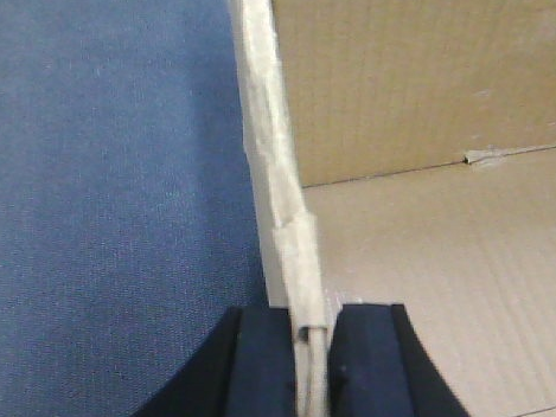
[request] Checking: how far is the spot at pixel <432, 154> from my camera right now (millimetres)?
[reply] 342 millimetres.
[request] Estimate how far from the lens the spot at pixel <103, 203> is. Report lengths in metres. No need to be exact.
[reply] 0.40 metres.
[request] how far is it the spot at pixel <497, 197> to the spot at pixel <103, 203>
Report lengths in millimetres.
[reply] 257 millimetres.
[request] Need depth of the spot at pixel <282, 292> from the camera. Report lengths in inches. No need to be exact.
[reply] 4 inches.
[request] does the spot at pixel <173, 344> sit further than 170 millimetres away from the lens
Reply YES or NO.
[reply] YES.
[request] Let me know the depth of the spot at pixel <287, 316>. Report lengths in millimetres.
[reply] 97 millimetres.
